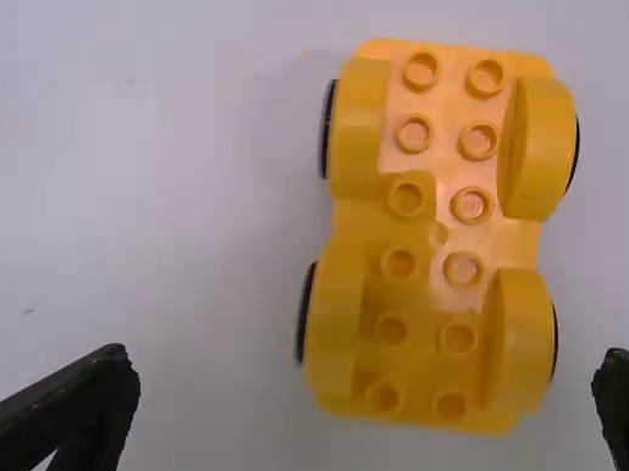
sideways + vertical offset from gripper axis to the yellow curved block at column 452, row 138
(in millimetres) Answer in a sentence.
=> For a straight-on approach to the yellow curved block at column 452, row 138, shift the end effector 22 millimeters right and 36 millimeters up.
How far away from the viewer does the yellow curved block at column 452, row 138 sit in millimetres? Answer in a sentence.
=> Looking through the camera, the yellow curved block at column 452, row 138 is about 115 millimeters away.
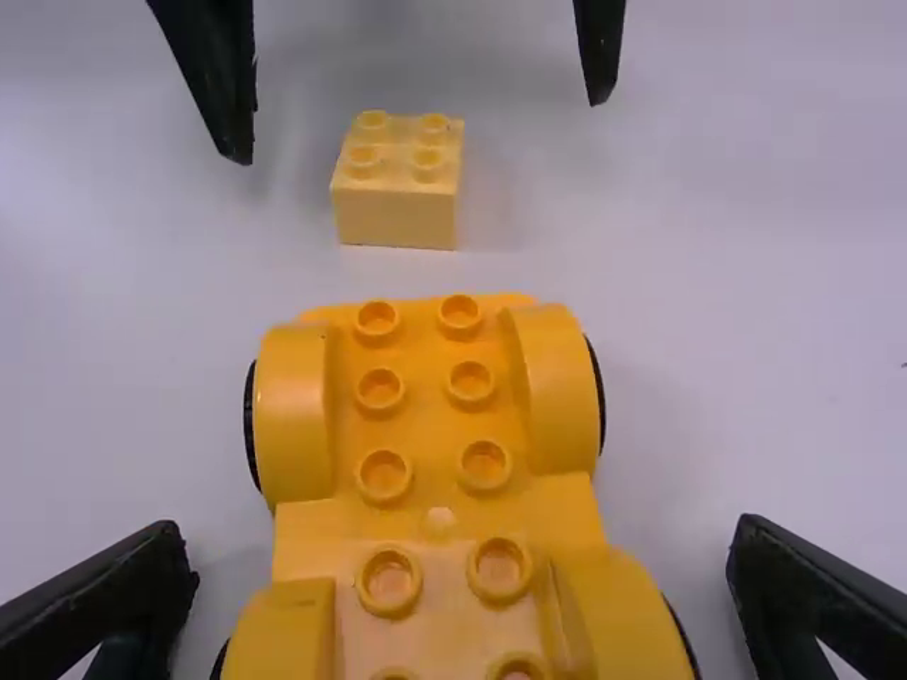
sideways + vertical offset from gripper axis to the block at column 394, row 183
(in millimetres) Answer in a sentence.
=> For a straight-on approach to the block at column 394, row 183, shift the end effector 16 millimeters left and 49 millimeters up.
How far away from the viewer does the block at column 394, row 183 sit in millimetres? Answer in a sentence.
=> Looking through the camera, the block at column 394, row 183 is about 140 millimeters away.
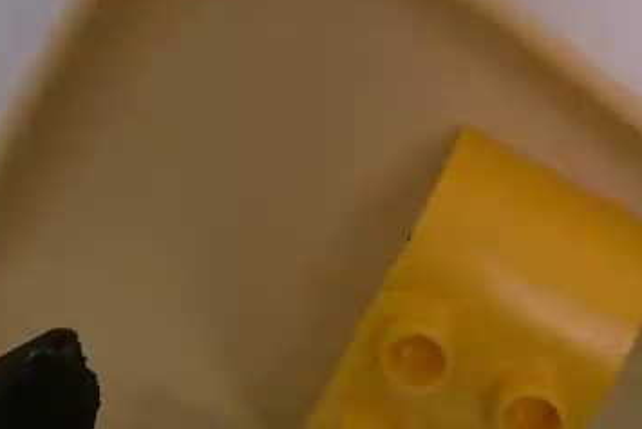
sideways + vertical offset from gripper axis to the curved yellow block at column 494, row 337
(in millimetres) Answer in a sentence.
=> For a straight-on approach to the curved yellow block at column 494, row 337, shift the end effector 8 millimeters right and 9 millimeters up.
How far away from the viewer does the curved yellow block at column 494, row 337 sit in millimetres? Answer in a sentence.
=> Looking through the camera, the curved yellow block at column 494, row 337 is about 88 millimeters away.
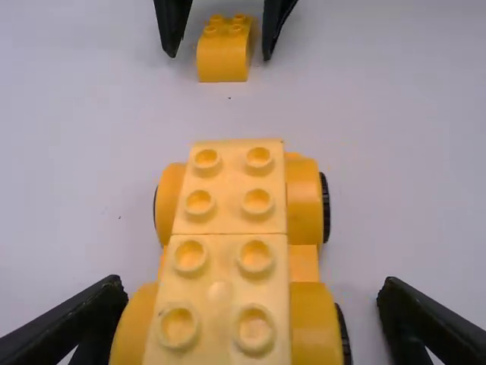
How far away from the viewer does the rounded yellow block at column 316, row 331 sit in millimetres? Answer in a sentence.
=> Looking through the camera, the rounded yellow block at column 316, row 331 is about 69 millimeters away.
